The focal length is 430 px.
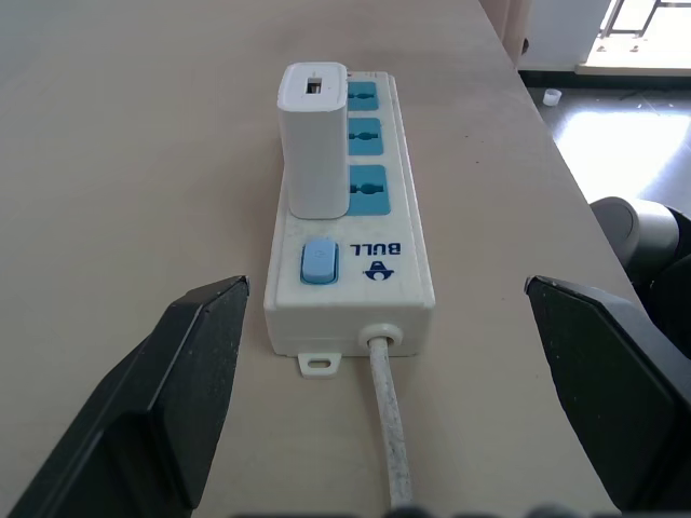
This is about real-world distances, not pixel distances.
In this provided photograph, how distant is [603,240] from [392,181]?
11.3cm

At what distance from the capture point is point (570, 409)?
8.5 cm

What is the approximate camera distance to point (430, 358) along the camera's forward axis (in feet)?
0.541

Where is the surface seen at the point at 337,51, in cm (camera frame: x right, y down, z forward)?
(-0.7, -17.7, 35.6)

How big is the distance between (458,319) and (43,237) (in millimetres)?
199

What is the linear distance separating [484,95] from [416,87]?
49 mm

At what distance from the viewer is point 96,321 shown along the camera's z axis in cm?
17.4

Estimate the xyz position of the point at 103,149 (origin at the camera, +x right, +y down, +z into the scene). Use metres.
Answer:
(-0.147, -0.068, 0.255)

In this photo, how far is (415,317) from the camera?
0.478 feet

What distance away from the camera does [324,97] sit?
0.143 meters

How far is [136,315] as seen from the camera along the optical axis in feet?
0.580

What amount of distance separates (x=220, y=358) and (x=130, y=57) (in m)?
0.355

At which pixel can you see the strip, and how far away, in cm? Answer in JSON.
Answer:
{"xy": [351, 260], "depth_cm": 15.4}

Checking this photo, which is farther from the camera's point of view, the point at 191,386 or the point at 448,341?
the point at 448,341

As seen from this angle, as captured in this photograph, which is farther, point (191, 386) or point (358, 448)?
point (358, 448)

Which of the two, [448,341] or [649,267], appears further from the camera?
[649,267]

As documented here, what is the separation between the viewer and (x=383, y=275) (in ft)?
0.489

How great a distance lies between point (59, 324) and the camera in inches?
6.80
